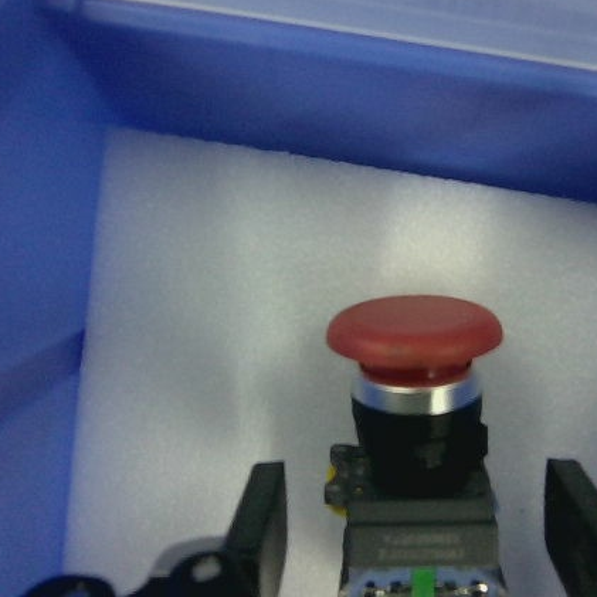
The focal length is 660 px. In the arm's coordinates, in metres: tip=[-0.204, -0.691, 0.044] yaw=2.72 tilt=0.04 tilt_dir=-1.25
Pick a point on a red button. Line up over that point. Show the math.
Red button: pixel (411, 341)
Spot straight below the gripper: (415, 498)
Error right in the picture ≈ -0.002 m
Error up in the picture ≈ 0.043 m
Picture right, in the arm's axes = (cos(yaw), sin(yaw)) = (cos(2.72), sin(2.72)) = (-0.912, 0.409)
Picture up, in the arm's axes = (-sin(yaw), cos(yaw)) = (-0.409, -0.912)
Move = error right × picture right + error up × picture up = -0.002 × (-0.912, 0.409) + 0.043 × (-0.409, -0.912) = (-0.016, -0.040) m
Goal = tip + move = (-0.204, -0.691) + (-0.016, -0.040) = (-0.220, -0.731) m
Distance to move = √((-0.016)² + (-0.040)²) = 0.043 m
Lined up before moving (within 0.02 m)? 0.043 ≥ 0.02, so no
